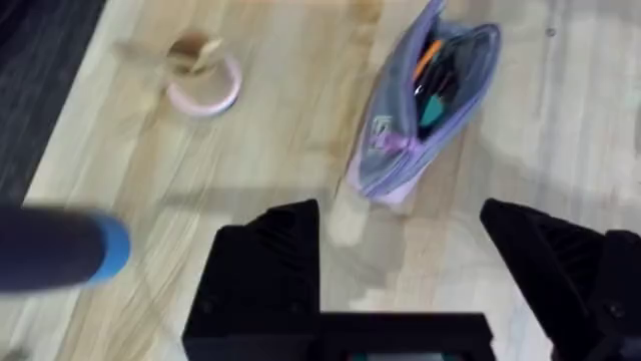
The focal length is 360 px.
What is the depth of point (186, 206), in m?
0.399
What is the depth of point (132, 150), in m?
0.403
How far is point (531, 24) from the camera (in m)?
0.480
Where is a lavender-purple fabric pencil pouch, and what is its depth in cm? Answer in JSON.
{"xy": [386, 134], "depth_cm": 35.9}
